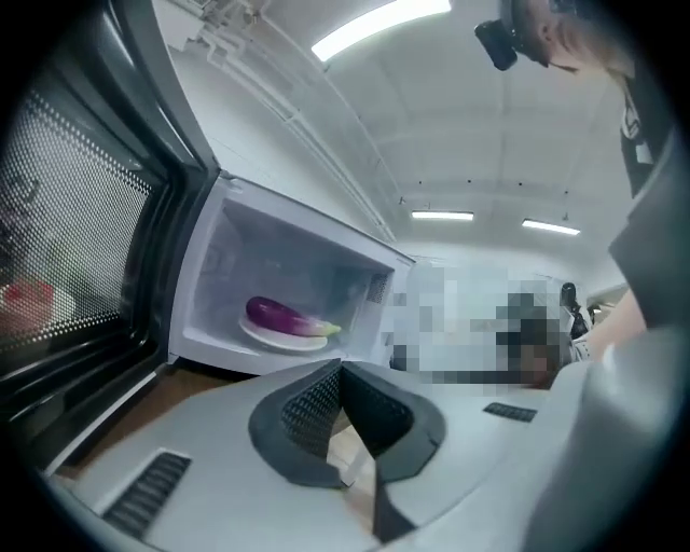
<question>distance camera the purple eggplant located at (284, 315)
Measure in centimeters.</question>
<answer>Roughly 24.7 centimeters</answer>
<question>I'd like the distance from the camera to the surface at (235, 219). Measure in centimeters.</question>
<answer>Roughly 21.3 centimeters</answer>
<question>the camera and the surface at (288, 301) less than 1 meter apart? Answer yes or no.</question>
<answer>Yes</answer>
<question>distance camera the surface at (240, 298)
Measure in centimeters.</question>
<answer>Roughly 37.8 centimeters</answer>
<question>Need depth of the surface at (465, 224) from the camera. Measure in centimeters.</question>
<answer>Roughly 349.1 centimeters</answer>
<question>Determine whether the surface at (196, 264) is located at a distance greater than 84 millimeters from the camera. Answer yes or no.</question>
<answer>Yes</answer>
